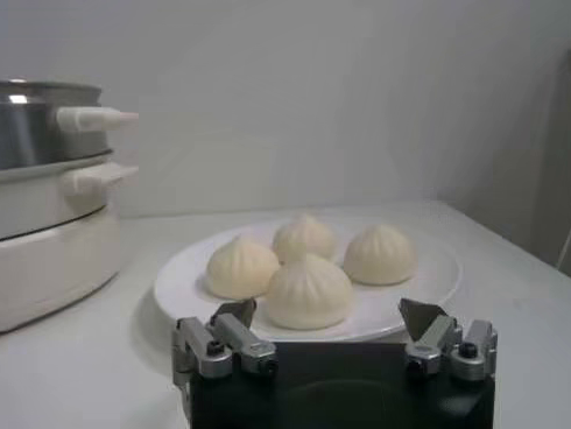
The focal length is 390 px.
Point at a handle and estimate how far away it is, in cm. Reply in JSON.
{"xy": [79, 119], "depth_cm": 36.7}
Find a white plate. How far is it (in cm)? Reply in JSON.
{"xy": [183, 296], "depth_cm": 35.3}
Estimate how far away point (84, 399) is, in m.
0.259
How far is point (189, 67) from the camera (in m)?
0.686
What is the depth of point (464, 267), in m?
0.438
